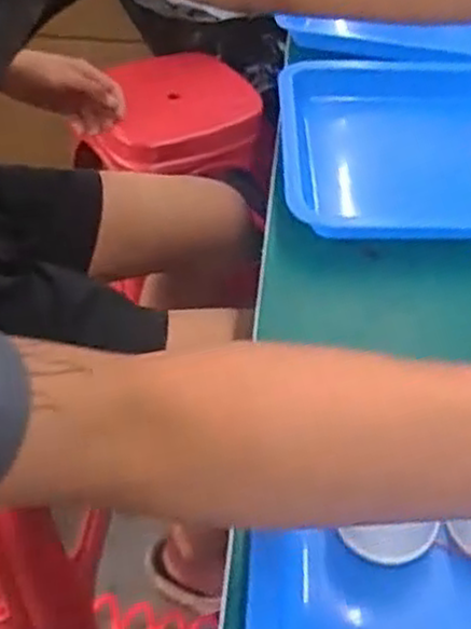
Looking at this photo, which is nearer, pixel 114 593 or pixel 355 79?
pixel 355 79

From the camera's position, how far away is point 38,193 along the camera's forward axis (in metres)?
0.934

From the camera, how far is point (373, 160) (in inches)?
32.48

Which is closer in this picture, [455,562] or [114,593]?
[455,562]

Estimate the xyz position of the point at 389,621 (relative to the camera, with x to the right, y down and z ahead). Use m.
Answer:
(0.079, 0.151, 0.428)

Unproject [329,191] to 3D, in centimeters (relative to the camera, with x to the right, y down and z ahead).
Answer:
(10.1, -13.2, 84.5)

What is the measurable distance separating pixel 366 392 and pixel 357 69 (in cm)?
53.6

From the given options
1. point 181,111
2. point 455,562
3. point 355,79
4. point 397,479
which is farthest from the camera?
point 181,111

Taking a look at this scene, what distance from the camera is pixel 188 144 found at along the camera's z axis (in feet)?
4.292

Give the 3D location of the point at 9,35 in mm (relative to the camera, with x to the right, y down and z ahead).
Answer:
(-133, -164, 464)

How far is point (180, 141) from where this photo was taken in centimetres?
129.8

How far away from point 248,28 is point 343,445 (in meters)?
1.297

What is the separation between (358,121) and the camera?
0.800 m

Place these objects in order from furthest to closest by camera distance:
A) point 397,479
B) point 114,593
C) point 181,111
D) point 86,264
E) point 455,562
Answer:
point 181,111 > point 114,593 > point 86,264 > point 455,562 > point 397,479

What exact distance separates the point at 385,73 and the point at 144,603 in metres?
0.796

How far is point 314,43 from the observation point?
0.853m

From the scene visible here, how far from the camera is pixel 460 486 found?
307mm

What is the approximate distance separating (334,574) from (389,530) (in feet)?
0.116

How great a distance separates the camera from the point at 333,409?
31.4cm

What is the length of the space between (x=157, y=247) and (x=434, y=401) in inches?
27.67

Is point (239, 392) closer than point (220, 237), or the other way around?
point (239, 392)

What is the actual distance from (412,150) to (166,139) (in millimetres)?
586

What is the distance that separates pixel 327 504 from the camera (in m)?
0.333
